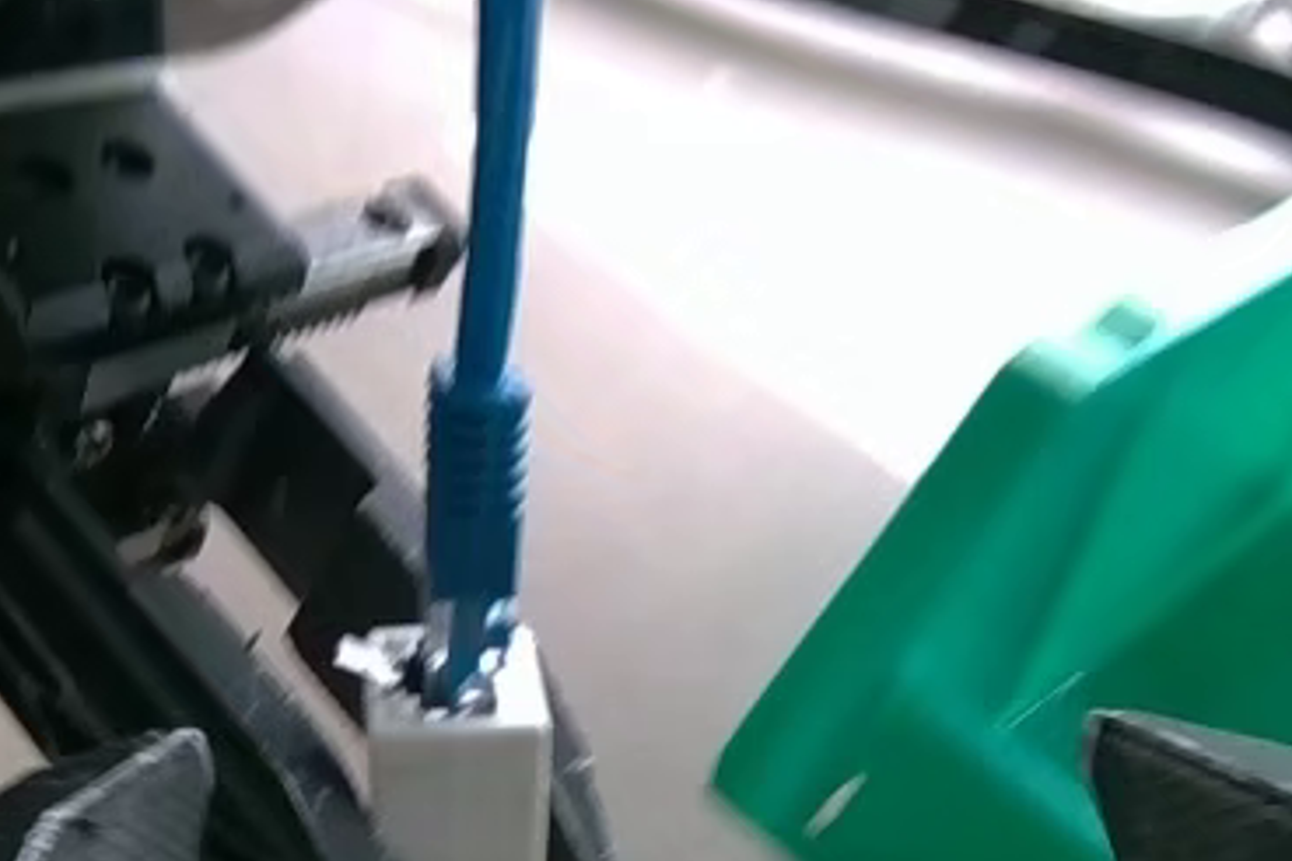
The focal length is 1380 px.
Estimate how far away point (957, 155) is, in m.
0.405
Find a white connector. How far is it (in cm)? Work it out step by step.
Position in the image: (460, 782)
Edge pixels: (377, 822), (547, 805)
Size in the image = sqrt((547 - 377)**2 + (822 - 805)**2) = 171 px
Actual size ~ 1.6 cm
Distance = focal length * actual size / size in the image = 1380 * 1.6 / 171 = 12.9 cm
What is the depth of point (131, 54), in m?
0.143
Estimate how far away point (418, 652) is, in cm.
13.4
